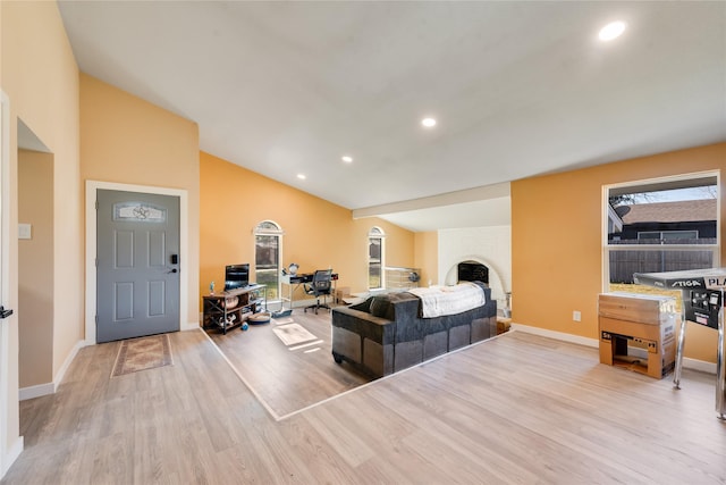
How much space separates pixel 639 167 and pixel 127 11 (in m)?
5.50

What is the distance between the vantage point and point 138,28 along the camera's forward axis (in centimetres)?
273

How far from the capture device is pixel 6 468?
1.62 metres

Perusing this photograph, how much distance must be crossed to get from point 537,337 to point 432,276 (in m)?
4.88

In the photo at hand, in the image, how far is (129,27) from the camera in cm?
274

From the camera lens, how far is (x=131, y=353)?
131 inches

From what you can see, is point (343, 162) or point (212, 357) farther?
point (343, 162)

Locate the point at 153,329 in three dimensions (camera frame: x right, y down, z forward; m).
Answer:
(-2.86, 1.19, 3.99)

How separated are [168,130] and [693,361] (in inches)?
273

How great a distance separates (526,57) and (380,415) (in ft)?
9.65

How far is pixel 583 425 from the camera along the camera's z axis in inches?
81.1

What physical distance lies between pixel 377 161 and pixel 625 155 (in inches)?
122

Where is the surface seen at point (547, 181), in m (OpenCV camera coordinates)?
(2.63, -0.87, 4.16)

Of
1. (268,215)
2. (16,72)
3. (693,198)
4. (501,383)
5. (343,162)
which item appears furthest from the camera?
(268,215)

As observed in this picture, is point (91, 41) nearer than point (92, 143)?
Yes

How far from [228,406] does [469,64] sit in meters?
3.36

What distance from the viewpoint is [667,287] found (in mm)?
2473

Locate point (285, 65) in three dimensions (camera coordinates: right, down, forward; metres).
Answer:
(-0.75, -1.70, 2.80)

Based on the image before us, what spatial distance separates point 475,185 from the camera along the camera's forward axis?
16.0ft

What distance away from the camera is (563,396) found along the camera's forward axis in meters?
2.46

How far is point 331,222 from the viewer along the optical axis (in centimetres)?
757

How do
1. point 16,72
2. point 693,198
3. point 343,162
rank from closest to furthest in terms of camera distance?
point 16,72 < point 693,198 < point 343,162
